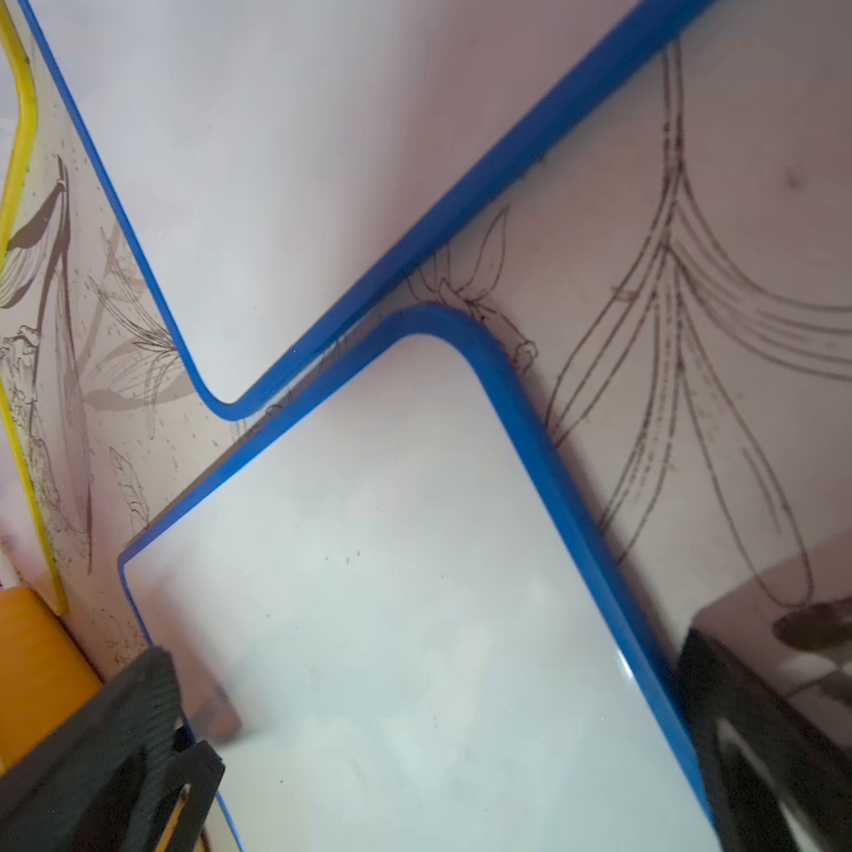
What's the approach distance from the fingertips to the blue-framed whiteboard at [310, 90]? 0.072 meters
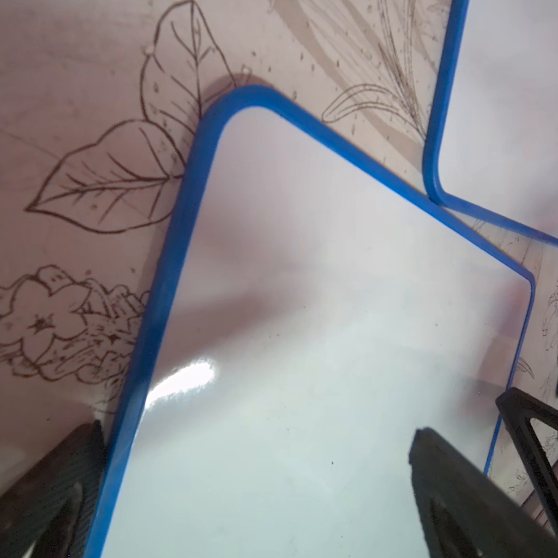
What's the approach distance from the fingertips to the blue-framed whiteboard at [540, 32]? 0.180 meters
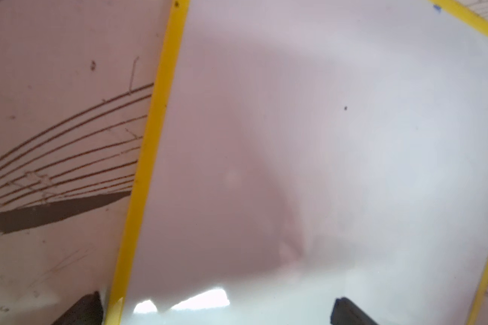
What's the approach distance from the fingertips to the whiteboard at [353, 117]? 0.049 meters
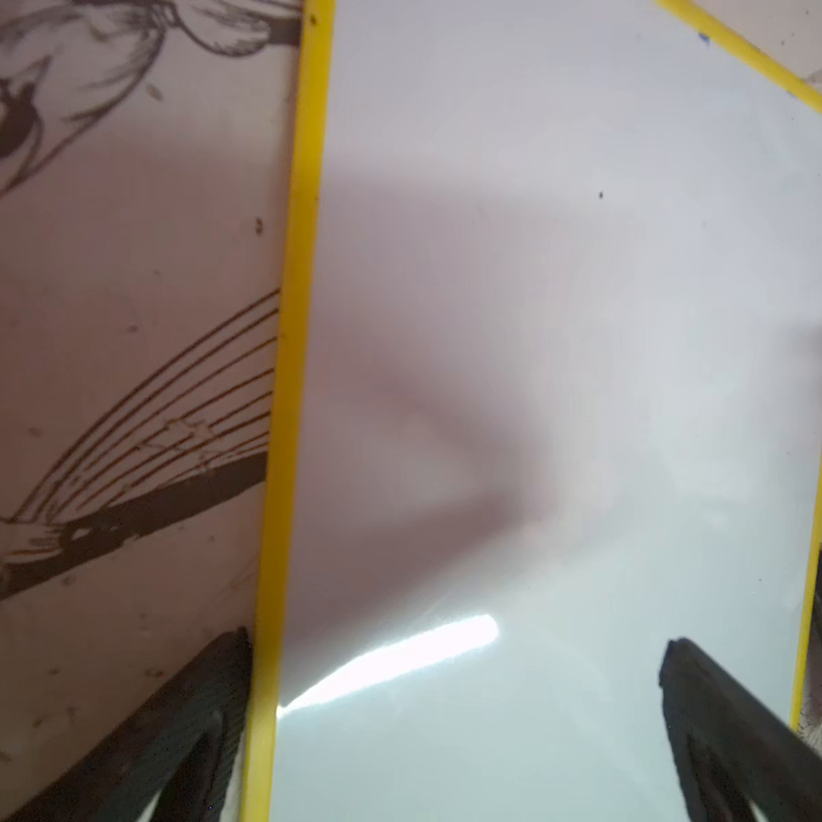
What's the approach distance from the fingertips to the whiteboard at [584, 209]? 0.070 meters
